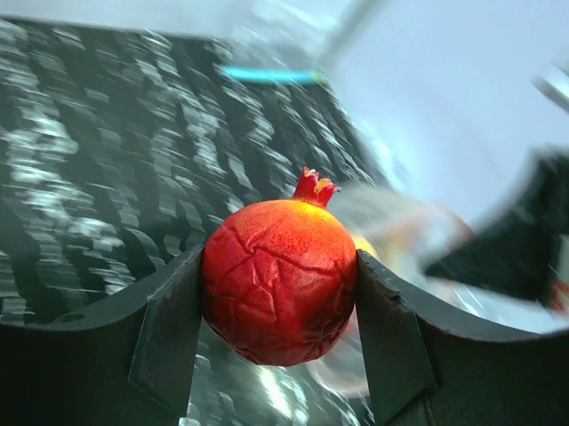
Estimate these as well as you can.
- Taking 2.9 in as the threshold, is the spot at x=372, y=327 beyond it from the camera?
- yes
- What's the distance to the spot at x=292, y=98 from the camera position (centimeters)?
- Measured from the camera, the spot at x=292, y=98 is 70.4 cm away.
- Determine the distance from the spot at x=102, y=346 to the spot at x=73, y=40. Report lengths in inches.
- The straight-line distance between the spot at x=102, y=346 and the spot at x=73, y=40 is 22.7 in.
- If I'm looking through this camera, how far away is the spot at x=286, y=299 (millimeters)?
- From the lens, the spot at x=286, y=299 is about 115 mm away.
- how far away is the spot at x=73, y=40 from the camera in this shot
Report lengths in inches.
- From the lens, the spot at x=73, y=40 is about 19.2 in away.
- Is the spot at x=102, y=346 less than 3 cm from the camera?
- no
